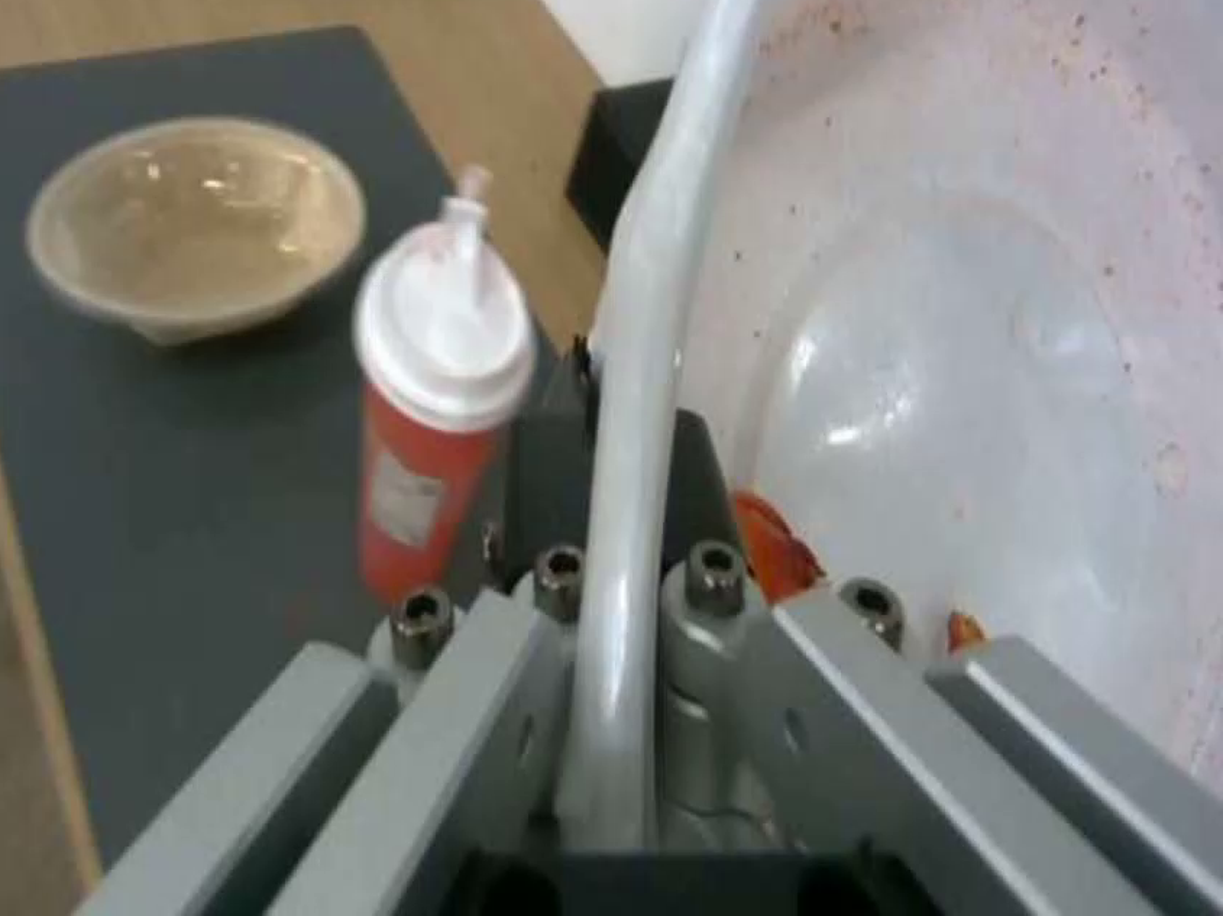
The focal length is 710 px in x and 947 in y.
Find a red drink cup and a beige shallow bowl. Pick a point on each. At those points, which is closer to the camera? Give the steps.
Red drink cup: pixel (443, 327), depth ≈ 33.7 cm
Beige shallow bowl: pixel (183, 230), depth ≈ 52.6 cm
Depths: 33.7 < 52.6
Answer: red drink cup
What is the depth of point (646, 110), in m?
0.669
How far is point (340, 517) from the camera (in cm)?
48.8
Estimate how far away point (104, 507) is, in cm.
44.8
